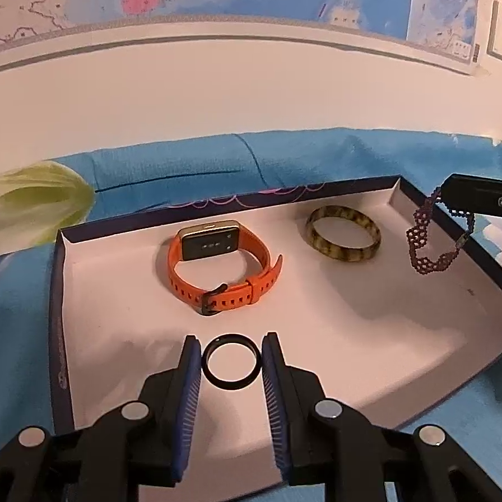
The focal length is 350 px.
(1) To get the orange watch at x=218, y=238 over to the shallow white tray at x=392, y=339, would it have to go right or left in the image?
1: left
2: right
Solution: 2
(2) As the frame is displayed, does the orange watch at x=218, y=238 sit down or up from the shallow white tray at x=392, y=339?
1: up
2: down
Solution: 1
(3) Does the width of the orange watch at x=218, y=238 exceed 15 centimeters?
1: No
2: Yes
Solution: 1
